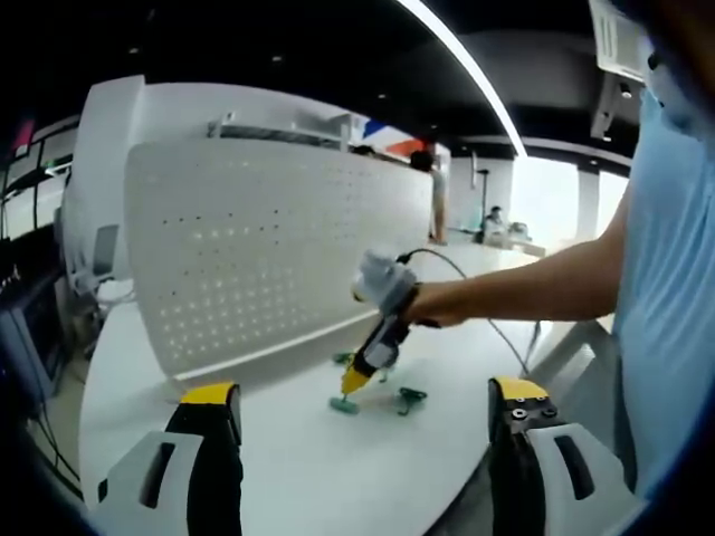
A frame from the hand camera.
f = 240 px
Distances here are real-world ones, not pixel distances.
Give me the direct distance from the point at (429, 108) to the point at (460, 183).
roughly 2.14 m
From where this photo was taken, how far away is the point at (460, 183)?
roughly 4.89 m
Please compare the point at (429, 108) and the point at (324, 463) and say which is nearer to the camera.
the point at (324, 463)
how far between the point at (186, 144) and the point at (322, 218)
roughly 0.27 m
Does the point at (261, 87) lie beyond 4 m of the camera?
no
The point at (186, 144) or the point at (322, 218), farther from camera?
the point at (322, 218)
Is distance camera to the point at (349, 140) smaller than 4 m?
yes
